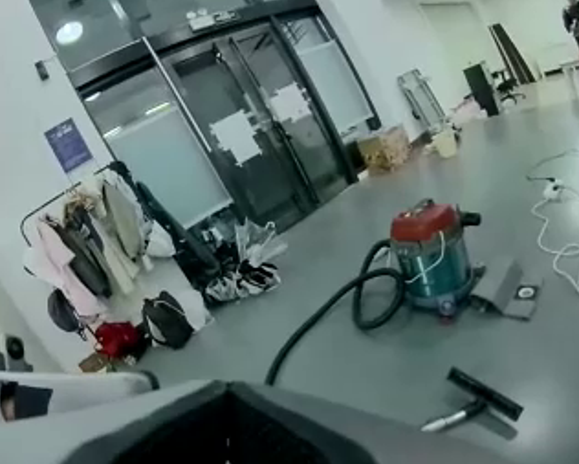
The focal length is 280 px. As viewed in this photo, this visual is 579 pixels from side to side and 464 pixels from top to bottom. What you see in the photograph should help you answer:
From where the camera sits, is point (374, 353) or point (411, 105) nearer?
point (374, 353)

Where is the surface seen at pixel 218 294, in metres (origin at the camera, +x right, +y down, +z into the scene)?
(-0.581, 0.525, 2.218)

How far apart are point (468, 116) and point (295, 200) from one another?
352.2cm

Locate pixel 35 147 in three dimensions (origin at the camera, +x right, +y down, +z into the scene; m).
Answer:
(-2.236, -0.812, 1.794)

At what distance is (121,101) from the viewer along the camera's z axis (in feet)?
8.183

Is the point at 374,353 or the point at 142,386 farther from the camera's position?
the point at 374,353

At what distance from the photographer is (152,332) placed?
6.298ft

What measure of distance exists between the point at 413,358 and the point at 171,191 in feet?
8.741

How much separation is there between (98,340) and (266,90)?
3.313m

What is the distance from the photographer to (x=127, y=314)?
1.993 m

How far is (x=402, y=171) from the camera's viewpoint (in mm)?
3437

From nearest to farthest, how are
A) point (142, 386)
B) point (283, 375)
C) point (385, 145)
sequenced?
point (142, 386), point (283, 375), point (385, 145)

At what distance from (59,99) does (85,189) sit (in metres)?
1.027

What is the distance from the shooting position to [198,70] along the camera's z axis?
2862mm

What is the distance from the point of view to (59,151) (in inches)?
75.48

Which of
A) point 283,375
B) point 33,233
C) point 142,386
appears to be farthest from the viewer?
point 33,233

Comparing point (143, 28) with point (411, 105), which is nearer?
point (143, 28)

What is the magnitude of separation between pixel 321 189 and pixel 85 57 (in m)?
3.279

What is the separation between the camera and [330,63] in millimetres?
3781

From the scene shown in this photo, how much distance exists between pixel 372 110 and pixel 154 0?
337.9cm

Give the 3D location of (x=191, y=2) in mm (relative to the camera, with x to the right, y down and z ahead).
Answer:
(-1100, -2950, 2807)

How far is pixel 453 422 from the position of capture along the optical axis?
72.3 cm

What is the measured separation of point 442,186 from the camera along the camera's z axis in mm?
2506
